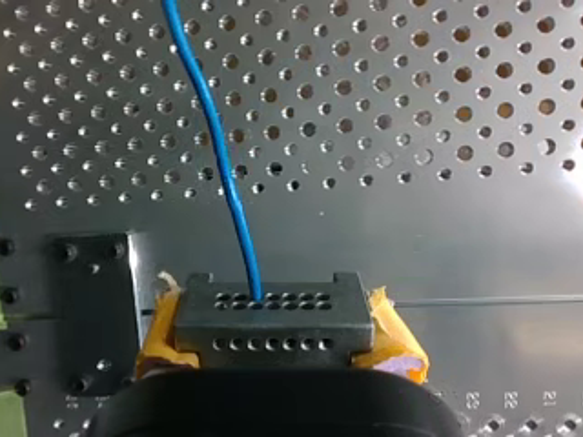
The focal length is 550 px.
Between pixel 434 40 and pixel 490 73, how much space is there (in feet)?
0.108

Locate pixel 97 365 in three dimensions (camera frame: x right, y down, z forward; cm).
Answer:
(-11.9, 9.0, 32.8)

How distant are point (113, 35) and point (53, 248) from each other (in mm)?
129

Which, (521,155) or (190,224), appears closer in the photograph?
(521,155)

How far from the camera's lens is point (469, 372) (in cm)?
30.6

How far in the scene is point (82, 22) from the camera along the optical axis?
1.016ft

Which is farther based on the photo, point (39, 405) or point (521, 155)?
point (39, 405)

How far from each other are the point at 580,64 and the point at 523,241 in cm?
9.2

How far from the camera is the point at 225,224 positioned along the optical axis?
0.313 metres

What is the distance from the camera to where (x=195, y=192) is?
0.313 metres

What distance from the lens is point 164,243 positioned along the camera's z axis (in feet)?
1.046

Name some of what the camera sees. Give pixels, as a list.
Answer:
- blue cable (226, 164)

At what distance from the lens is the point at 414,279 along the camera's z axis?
0.304 meters

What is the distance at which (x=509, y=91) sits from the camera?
28.8cm

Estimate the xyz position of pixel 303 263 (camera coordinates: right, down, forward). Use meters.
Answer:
(0.007, 0.025, 0.310)

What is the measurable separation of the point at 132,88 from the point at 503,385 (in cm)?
26.4

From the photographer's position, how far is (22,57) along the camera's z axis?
1.036 feet
